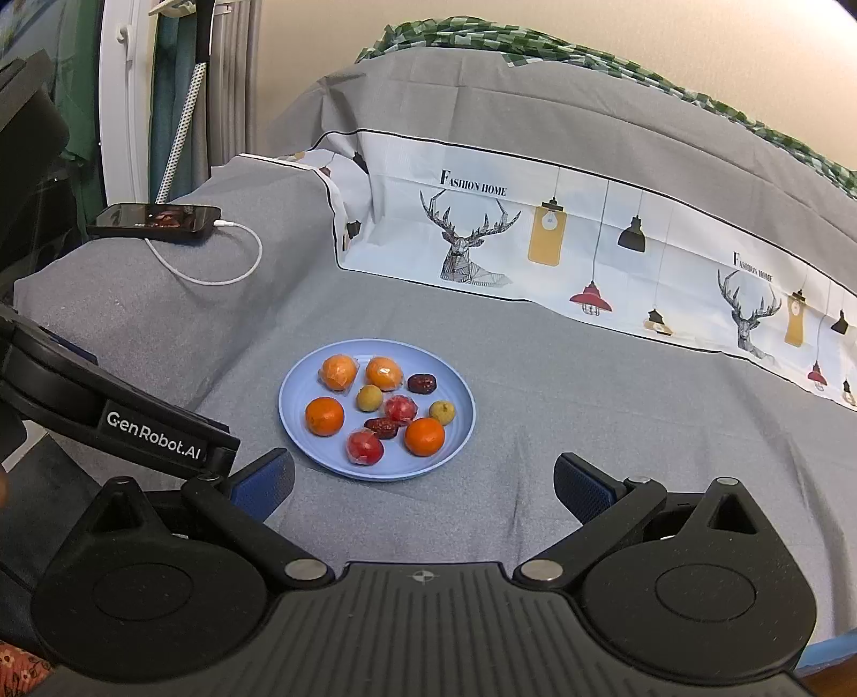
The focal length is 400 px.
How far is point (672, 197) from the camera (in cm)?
62.1
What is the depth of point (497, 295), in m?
0.658
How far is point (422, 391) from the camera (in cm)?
44.1
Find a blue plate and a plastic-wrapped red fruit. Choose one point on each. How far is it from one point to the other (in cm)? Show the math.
Blue plate: pixel (301, 385), depth: about 42.0 cm
Plastic-wrapped red fruit: pixel (364, 449), depth: about 34.7 cm
Gap in the image plane: about 9.5 cm
Depth gap = 42.0 - 34.7 = 7.3 cm
Straight-line distance = sqrt(gap in the image plane^2 + depth gap^2) = sqrt(9.5^2 + 7.3^2) = 12.0 cm
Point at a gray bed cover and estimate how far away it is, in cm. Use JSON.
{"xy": [683, 417], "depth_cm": 46.6}
